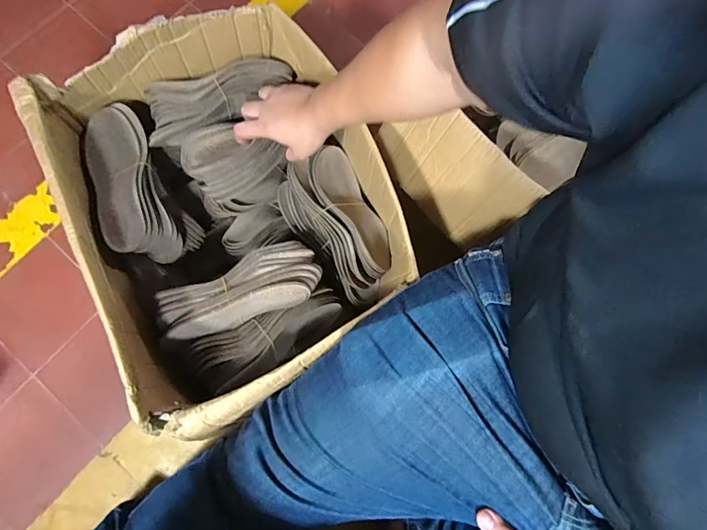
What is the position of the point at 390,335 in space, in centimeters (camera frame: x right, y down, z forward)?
(4.0, 7.9, 44.0)

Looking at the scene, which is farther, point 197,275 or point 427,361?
point 197,275

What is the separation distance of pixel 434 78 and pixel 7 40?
1.08m

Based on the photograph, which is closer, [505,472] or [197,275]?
[505,472]

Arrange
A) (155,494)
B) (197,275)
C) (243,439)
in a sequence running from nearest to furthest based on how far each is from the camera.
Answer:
(243,439)
(155,494)
(197,275)

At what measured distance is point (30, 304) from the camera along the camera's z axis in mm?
812

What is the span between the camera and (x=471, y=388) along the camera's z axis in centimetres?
38.8

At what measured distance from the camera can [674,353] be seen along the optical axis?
6.91 inches

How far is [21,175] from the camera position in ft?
2.81

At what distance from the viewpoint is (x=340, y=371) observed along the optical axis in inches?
18.02

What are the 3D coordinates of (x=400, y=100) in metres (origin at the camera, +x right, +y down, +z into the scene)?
(0.049, -0.173, 0.416)

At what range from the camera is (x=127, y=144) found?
65.7 centimetres

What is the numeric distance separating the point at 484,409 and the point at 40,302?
0.89 m

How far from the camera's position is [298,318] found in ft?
2.09

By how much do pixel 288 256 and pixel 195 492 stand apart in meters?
0.38

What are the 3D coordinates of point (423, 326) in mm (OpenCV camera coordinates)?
(75, 66, 427)

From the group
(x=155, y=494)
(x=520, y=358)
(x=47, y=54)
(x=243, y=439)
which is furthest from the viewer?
(x=47, y=54)

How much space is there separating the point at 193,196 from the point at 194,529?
562 millimetres

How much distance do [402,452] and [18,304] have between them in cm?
84.4

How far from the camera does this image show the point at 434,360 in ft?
1.32

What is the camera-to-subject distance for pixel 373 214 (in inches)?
27.08

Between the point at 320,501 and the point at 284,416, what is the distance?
102 mm

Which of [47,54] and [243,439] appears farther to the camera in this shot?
[47,54]
